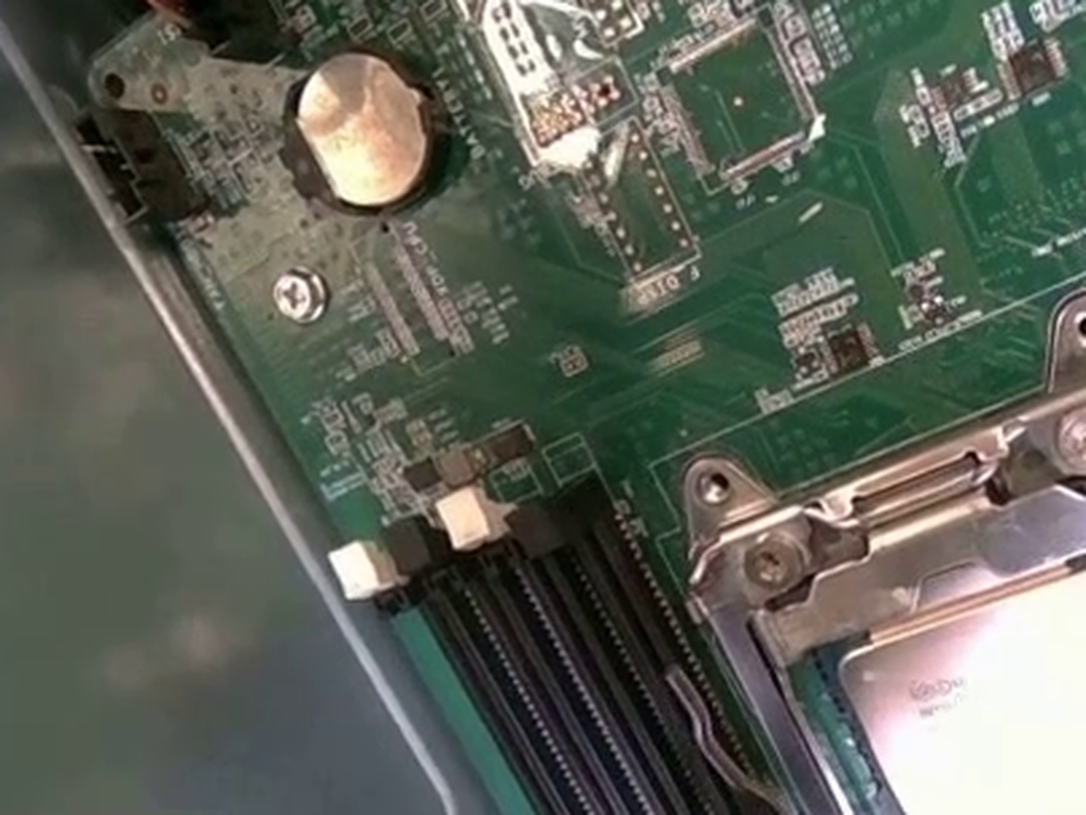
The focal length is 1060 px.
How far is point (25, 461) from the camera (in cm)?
13.2
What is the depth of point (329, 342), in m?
0.164
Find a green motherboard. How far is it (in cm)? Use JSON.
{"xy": [920, 176], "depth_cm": 13.6}
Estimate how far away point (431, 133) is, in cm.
14.4
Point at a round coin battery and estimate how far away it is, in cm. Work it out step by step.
Location: (356, 127)
Edges: (330, 58), (405, 194)
Size in pixels = √((405 - 330)² + (194 - 58)²) = 155 px
Real size ≈ 2.0 cm
Distance = focal length · real size / size in pixels = 1060 · 2.0 / 155 = 13.7 cm
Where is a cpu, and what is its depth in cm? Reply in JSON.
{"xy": [1057, 714], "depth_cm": 14.9}
